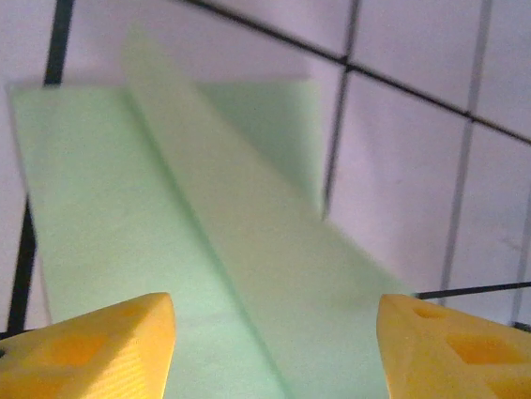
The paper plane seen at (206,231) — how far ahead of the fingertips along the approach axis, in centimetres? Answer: 3.2
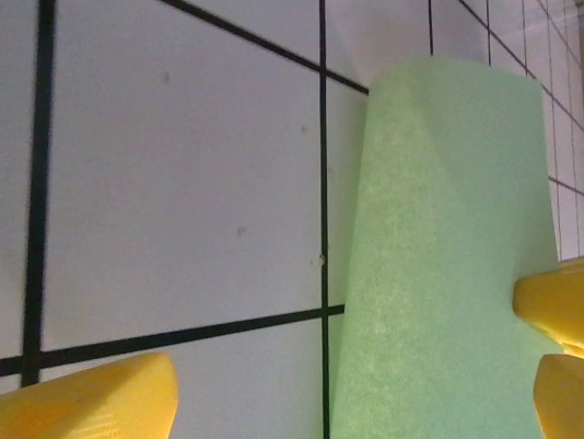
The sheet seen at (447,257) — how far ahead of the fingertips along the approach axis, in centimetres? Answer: 8.1
